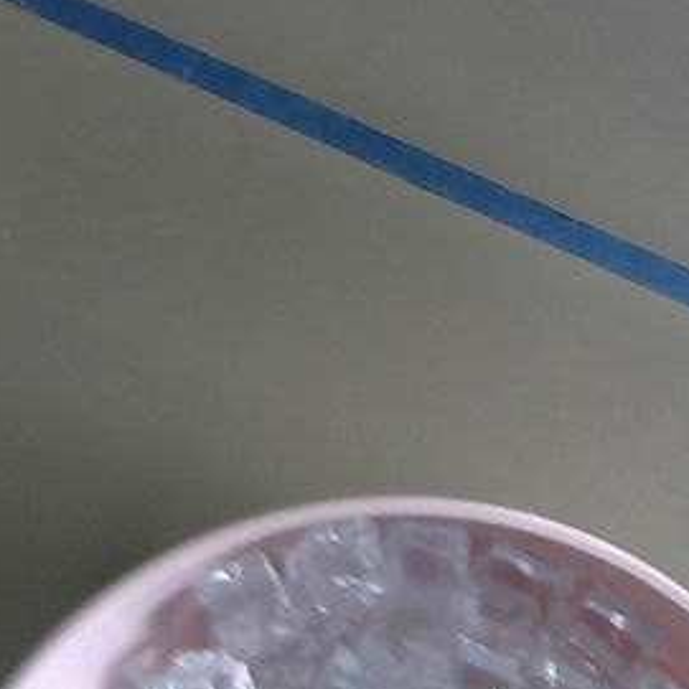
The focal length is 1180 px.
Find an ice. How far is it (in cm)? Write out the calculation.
Pixel: (245, 601)
Edges: (228, 565), (270, 655)
Size in the image = sqrt((270 - 228)^2 + (655 - 565)^2) = 99 px
Actual size ≈ 2.5 cm
Distance = focal length * actual size / size in the image = 1180 * 2.5 / 99 = 29.8 cm
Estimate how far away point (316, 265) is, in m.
0.34
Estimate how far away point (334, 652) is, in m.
0.29
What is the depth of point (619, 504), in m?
0.34
